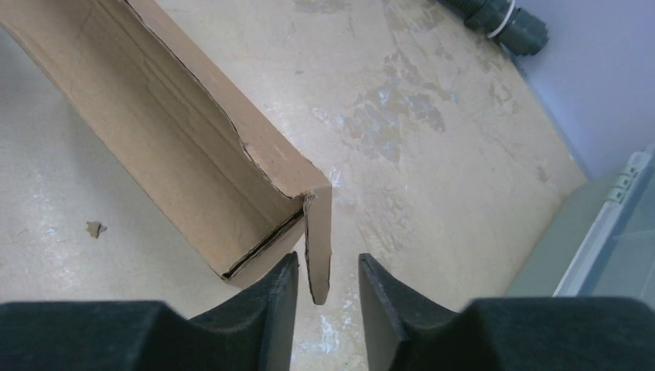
farther from camera (point column 126, row 283 vs point column 334, row 174):
Point column 334, row 174
camera depth of point column 360, row 236:
0.35 m
more remote of point column 624, row 203 and point column 26, row 26:
Point column 624, row 203
nearest to cam (point column 192, row 290|point column 420, row 182):
Point column 192, row 290
